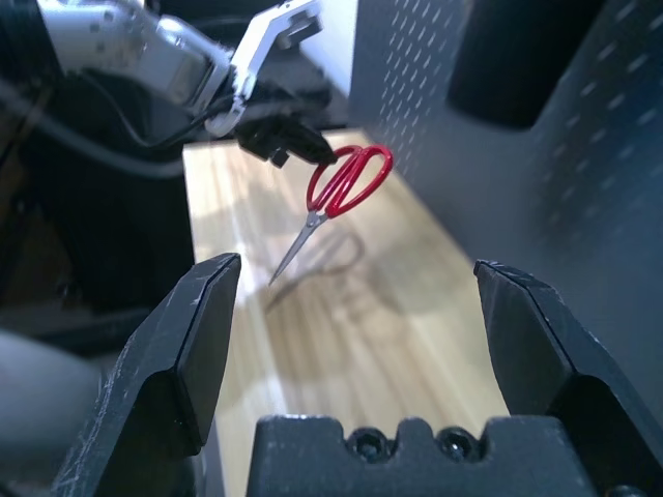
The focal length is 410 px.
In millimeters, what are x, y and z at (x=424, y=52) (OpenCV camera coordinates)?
(117, -231, 474)

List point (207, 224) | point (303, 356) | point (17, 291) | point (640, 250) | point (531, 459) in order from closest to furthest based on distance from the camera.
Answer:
point (531, 459) → point (640, 250) → point (303, 356) → point (207, 224) → point (17, 291)

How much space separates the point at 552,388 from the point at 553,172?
11.89 inches

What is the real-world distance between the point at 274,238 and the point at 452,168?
0.218 m

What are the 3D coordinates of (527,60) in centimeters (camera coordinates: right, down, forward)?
(11.5, -10.7, 22.8)

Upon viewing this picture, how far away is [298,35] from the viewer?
356 millimetres

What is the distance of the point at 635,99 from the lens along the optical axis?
0.260 meters

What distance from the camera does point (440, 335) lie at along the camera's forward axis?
1.245 ft

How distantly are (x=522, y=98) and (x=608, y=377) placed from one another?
0.213 m

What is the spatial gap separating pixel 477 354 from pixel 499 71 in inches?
9.46

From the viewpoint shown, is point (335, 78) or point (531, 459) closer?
point (531, 459)

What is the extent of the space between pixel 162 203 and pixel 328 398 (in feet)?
2.271

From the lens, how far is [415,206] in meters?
0.538

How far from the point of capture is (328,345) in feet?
1.196

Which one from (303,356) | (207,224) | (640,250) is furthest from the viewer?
(207,224)

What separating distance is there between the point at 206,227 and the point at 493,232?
0.314 meters

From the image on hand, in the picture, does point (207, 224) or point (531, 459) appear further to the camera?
point (207, 224)

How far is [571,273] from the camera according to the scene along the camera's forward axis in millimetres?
331

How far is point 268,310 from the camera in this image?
389 millimetres

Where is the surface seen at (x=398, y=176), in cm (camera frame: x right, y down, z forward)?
(10.7, -10.5, 58.8)

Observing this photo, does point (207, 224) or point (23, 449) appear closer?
point (23, 449)

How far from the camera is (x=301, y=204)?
0.519 meters

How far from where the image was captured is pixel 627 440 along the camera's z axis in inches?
2.65
